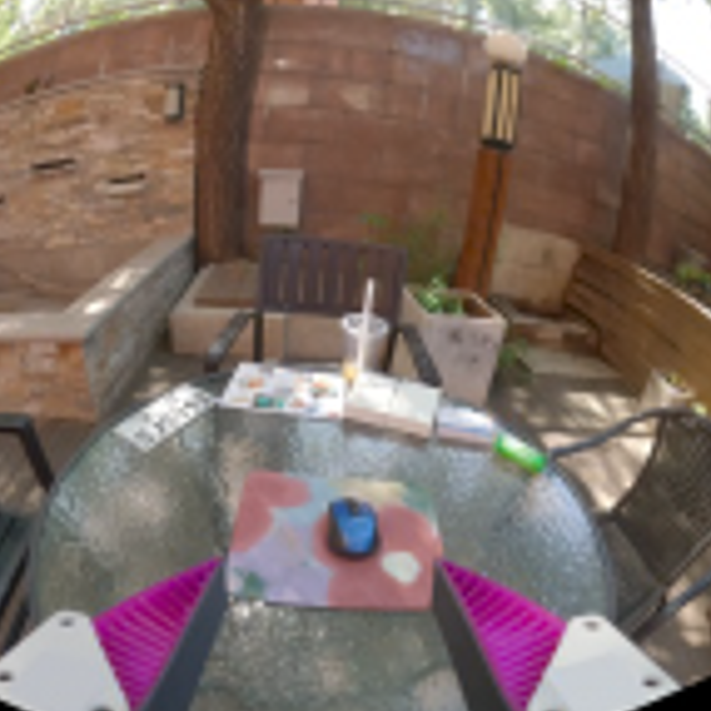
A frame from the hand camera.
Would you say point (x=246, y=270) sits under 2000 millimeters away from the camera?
no
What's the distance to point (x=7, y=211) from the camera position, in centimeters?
270.9 centimeters.
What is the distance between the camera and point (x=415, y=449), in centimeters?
Close to 66.7 centimeters.
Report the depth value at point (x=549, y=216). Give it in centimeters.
Around 350.2 centimeters.
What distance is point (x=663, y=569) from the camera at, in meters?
About 0.818 meters from the camera.
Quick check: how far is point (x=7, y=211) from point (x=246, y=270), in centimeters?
They're about 237.8 centimeters apart.
